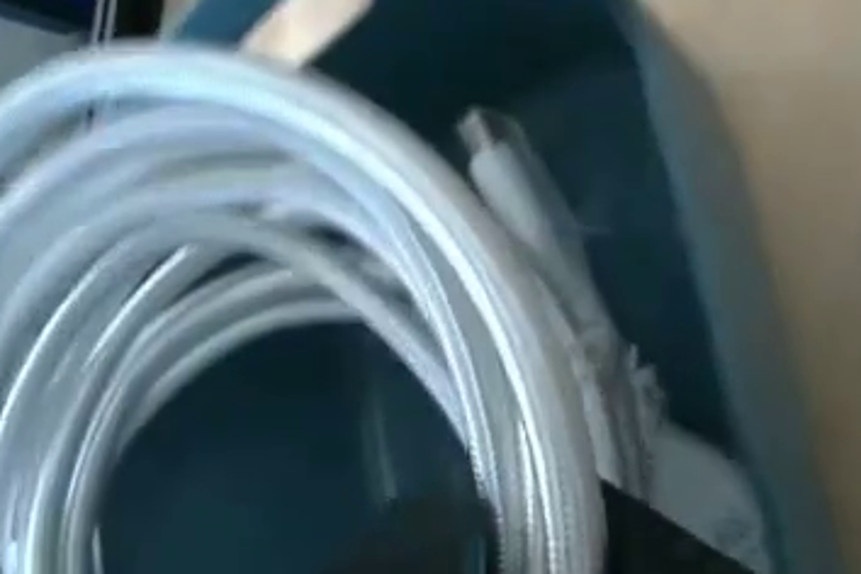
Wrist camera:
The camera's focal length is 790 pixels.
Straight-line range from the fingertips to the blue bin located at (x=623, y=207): 9.0 cm.
